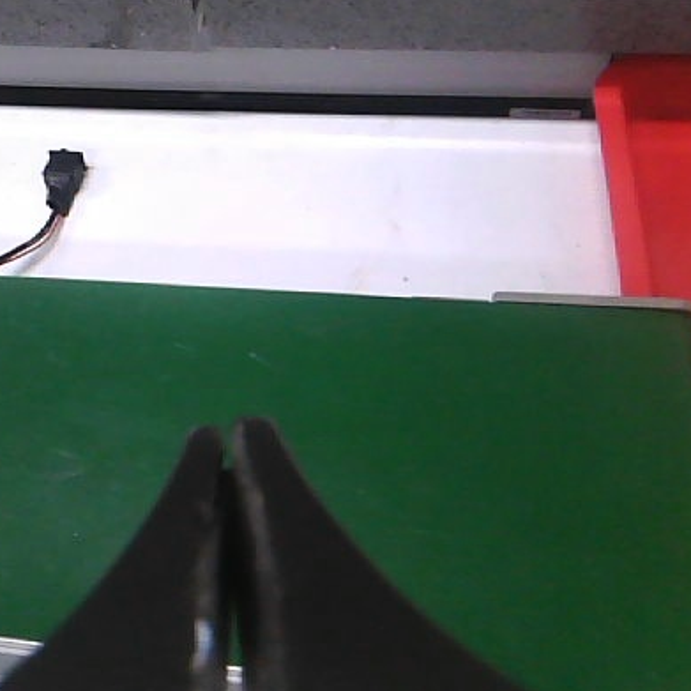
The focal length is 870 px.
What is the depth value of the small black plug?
About 50.6 centimeters
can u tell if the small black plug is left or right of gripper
Left
